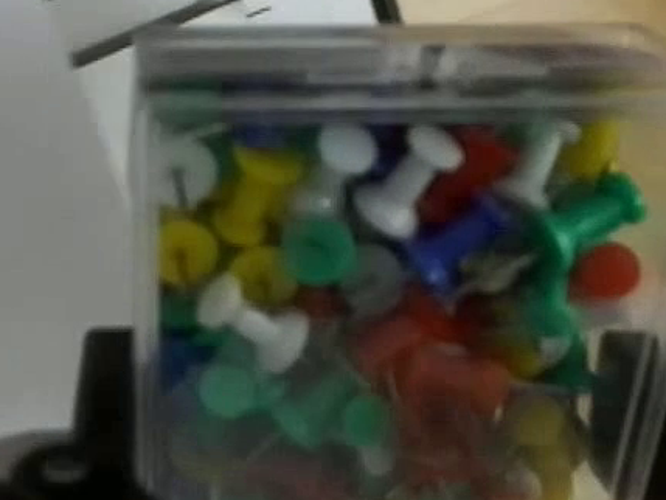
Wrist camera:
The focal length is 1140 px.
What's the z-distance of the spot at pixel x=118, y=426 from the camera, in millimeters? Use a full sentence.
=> The camera sees the spot at pixel x=118, y=426 at a depth of 130 mm.
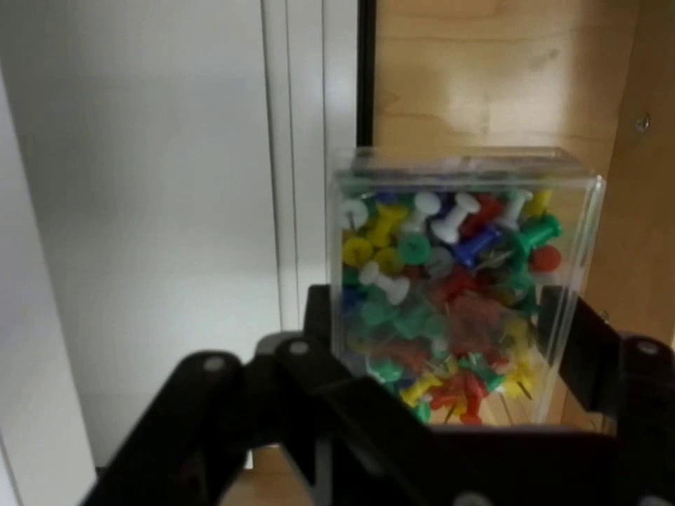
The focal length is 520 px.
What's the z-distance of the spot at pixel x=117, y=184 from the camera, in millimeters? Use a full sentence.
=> The camera sees the spot at pixel x=117, y=184 at a depth of 262 mm.
